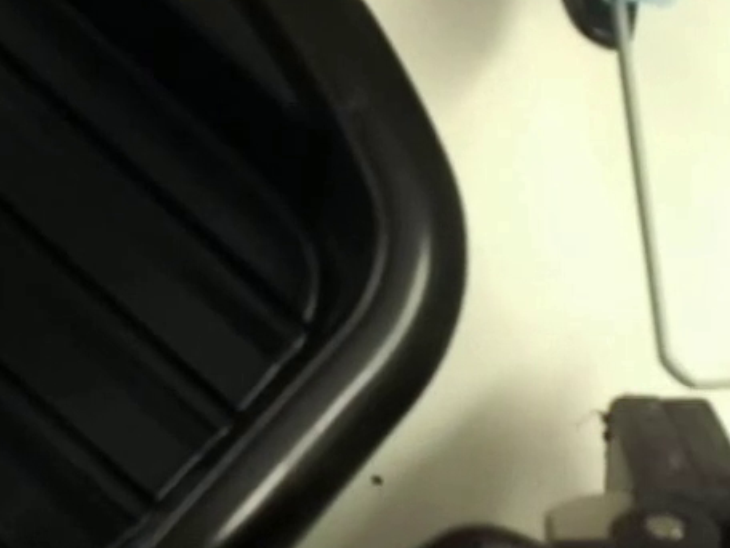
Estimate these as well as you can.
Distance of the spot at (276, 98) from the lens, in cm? Roughly 16.9 cm.
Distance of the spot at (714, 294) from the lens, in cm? Roughly 19.6 cm.
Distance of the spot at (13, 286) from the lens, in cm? Roughly 17.0 cm.
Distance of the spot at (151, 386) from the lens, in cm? Roughly 17.0 cm.
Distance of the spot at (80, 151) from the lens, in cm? Roughly 17.9 cm.
